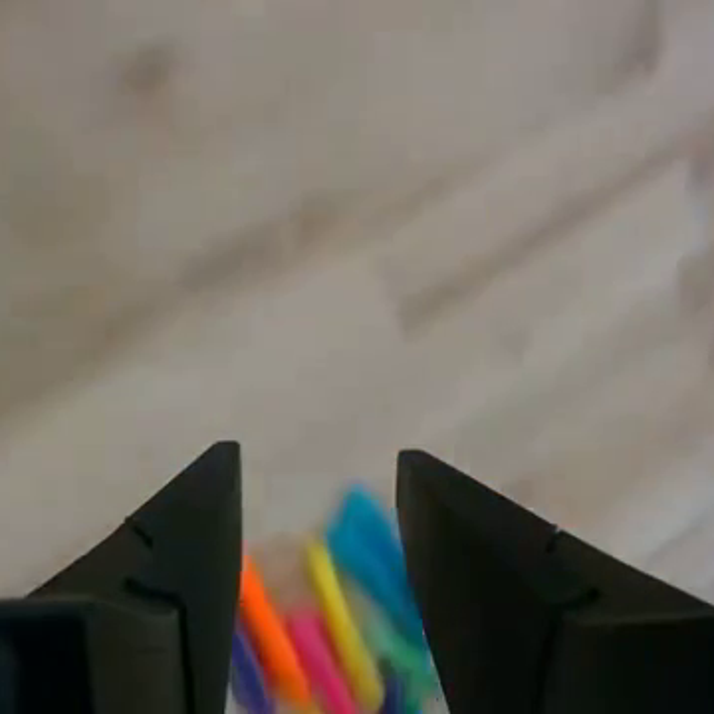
**Question:** Distance of the pink marker at column 306, row 625 from the lens?
**Answer:** 10.4 inches

**Question:** What advance is still needed to bring the fingertips level with the orange marker at column 260, row 617?
**Answer:** 4.3 inches

**Question:** Measure the sideways offset of the orange marker at column 260, row 617 from the jaws.
**Answer:** left 0.5 inches

**Question:** In the eye-in-hand camera, how far vertically is the orange marker at column 260, row 617 from the gripper's approach line?
**Answer:** down 5.0 inches

